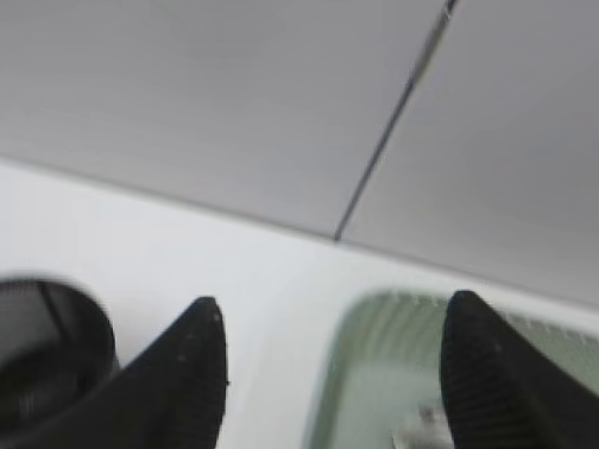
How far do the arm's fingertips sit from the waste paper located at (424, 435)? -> roughly 24.3 cm
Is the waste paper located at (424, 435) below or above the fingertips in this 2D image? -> below
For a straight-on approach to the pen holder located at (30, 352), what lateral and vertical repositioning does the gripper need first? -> left by 15.6 cm, down by 11.7 cm
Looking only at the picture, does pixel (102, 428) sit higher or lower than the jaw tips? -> lower
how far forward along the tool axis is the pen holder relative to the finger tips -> roughly 15.3 cm
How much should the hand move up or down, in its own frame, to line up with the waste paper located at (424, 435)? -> down by 18.1 cm
